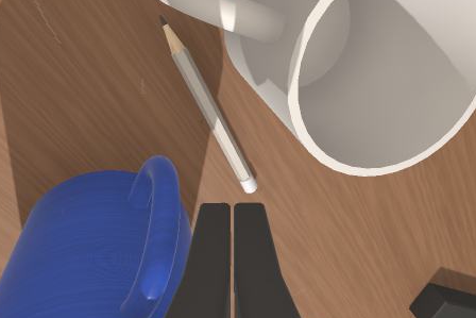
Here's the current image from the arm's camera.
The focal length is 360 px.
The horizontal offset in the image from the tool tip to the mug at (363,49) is 6.4cm right.
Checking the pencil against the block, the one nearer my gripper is the pencil.
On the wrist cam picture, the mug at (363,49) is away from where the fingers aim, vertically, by 3.7cm up.
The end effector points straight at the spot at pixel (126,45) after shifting 4.9cm left and 4.1cm up.
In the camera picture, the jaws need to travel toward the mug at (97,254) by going down.
